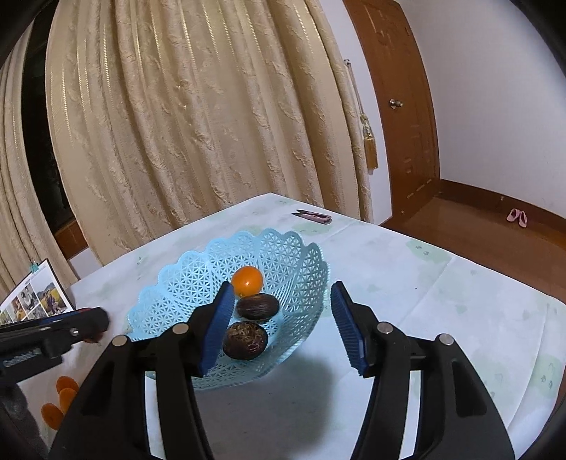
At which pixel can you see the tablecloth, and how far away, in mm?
[406,283], 202 mm

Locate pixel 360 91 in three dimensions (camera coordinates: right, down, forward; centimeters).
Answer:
(46.5, -81.6, 101.4)

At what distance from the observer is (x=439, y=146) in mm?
1652

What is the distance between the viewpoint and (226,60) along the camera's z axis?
60.5 centimetres

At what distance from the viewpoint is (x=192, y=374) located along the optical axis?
0.062 m

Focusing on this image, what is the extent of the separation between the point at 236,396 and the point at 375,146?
131.9 cm

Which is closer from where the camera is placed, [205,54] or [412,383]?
[412,383]

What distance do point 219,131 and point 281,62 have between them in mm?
369

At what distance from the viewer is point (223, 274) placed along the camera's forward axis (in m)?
0.282

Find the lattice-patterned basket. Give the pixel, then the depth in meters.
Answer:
[297,255], 0.242 meters

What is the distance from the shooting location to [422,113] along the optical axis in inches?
55.43

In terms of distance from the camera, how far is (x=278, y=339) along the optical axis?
181 mm

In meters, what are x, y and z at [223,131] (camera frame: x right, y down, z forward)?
(-0.212, -0.373, 0.727)

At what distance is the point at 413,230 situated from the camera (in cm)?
152.3

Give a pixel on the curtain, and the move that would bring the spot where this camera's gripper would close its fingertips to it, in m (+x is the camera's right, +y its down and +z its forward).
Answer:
(198, 117), offset (-0.256, -0.393, 0.446)

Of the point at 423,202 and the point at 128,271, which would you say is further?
the point at 423,202

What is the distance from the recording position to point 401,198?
1.482 m

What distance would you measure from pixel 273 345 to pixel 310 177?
76.7cm

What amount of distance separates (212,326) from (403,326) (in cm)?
16.6

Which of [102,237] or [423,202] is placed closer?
[102,237]
